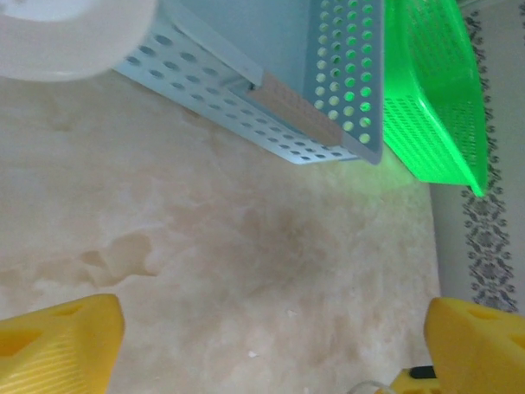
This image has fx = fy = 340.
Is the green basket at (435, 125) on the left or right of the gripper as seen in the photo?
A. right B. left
A
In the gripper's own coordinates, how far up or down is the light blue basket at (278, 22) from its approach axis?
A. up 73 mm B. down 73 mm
A
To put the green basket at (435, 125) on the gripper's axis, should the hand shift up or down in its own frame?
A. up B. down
B
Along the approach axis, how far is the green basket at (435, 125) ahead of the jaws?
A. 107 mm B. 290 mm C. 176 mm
B
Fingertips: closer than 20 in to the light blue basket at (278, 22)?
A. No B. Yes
B
